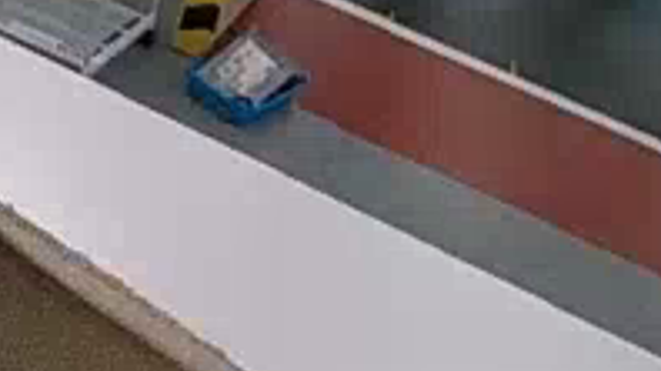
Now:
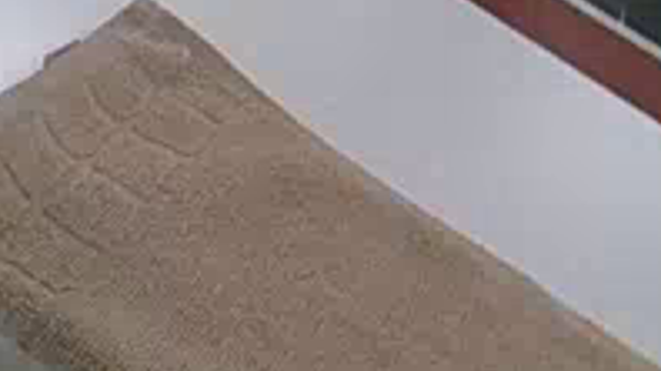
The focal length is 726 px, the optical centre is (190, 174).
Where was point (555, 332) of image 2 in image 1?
out of view
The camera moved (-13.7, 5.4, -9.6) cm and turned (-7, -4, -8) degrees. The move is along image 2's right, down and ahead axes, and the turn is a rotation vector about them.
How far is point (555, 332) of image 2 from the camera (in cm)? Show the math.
Match in image 1: out of view, so can't triangulate
Depth ≈ 30.8 cm
